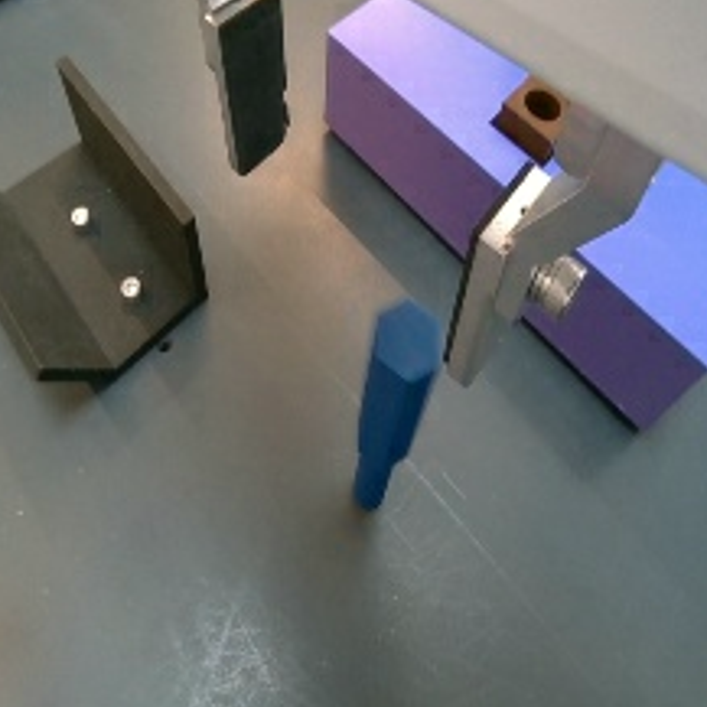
Measured from the camera, is the spot at (219, 27) farther than the spot at (11, 131)? Answer yes or no.
=> No
Okay, how far behind the spot at (535, 53) does the spot at (219, 343) sit?
=> 7.7 inches
how far between the spot at (692, 633) and the spot at (219, 343)
=> 9.5 inches
Compute the depth of the spot at (692, 633) in camera coordinates.
=> 9.1 inches
What distance separates the spot at (640, 278) from the camera?
=> 9.3 inches
